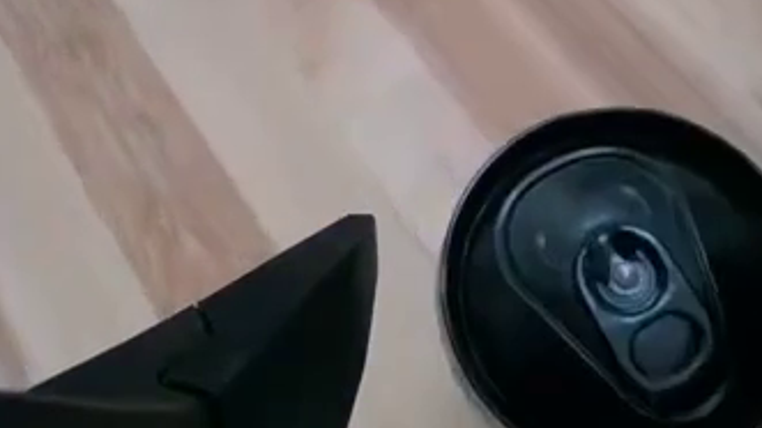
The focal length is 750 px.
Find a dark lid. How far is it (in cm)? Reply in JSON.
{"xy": [597, 258], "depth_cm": 10.7}
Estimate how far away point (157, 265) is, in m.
0.277
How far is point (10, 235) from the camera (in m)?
0.285
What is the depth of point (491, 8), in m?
0.311
